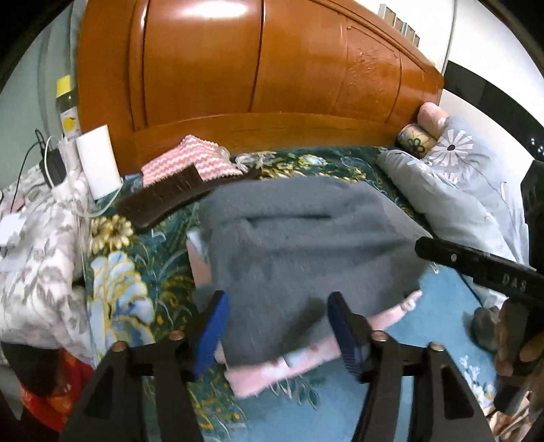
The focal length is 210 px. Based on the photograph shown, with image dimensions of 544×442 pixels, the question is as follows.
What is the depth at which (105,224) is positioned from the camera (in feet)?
1.00

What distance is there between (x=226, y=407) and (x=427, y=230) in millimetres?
612

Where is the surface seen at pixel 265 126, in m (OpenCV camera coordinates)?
(-0.026, -0.307, 0.527)

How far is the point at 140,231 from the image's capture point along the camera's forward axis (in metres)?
0.30

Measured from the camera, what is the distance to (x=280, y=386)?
208mm

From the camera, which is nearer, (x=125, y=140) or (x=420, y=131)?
(x=125, y=140)

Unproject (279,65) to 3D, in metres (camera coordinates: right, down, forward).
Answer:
(0.014, -0.434, 0.402)

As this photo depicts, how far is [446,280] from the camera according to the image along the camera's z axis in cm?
36.1

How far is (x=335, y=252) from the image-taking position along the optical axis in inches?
6.38

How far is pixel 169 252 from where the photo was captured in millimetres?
297

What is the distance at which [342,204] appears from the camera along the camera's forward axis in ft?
0.65

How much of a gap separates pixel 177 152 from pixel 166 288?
0.33m

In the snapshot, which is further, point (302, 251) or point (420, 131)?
point (420, 131)

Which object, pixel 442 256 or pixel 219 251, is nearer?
pixel 442 256

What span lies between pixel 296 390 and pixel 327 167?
0.57 m

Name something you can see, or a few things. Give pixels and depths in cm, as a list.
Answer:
- glossy orange wooden headboard (238, 68): 36.9 cm
- teal floral bedspread (112, 306): 22.1 cm

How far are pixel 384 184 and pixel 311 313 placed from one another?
60.9 centimetres

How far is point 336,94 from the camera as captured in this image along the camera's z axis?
540mm
